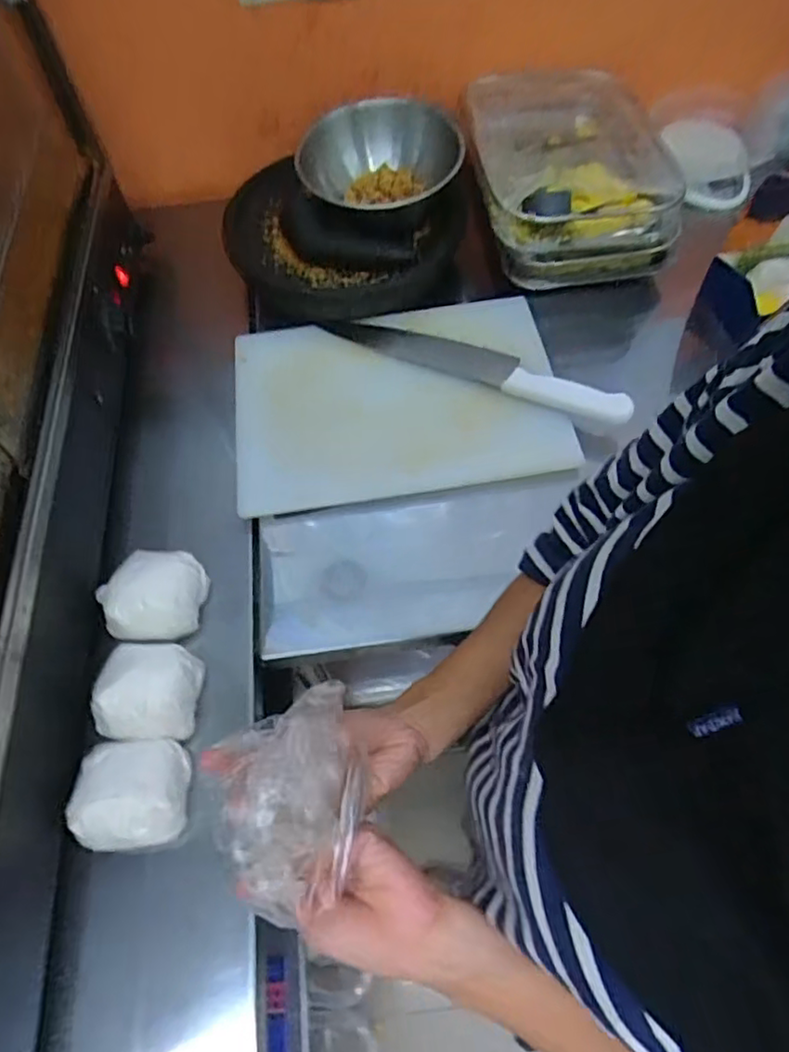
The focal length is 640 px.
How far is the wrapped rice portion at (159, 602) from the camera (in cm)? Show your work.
Endpoints: (95, 596), (208, 596)
Actual span ≈ 10.2 cm
Apparent span = 208 − 95 = 113 px
Distance from the camera = focal length × actual span ÷ apparent span = 640 × 10.2 ÷ 113 = 57.8 cm
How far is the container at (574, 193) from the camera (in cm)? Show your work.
Endpoints: (574, 70), (574, 286)
Actual span ≈ 25.4 cm
Apparent span = 286 − 70 = 216 px
Distance from the camera = focal length × actual span ÷ apparent span = 640 × 25.4 ÷ 216 = 75.3 cm
